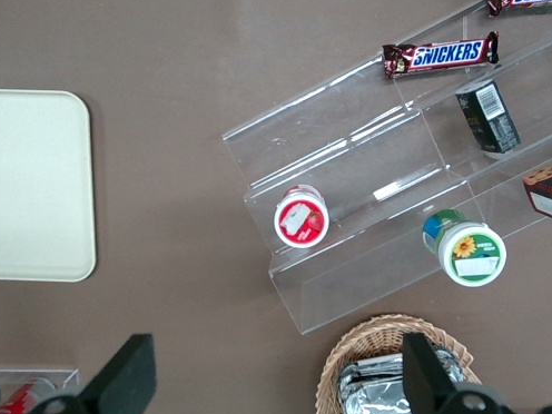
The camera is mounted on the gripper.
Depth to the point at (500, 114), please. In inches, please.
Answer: ~16.4 inches
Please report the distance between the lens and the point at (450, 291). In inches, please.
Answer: ~23.4 inches
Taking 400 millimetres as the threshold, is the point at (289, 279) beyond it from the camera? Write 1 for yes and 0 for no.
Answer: 1
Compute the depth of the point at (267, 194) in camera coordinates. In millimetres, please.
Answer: ~574 millimetres
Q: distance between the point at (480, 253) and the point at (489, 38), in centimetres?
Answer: ~28.6 centimetres
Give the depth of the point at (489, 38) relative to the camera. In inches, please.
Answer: ~18.9 inches
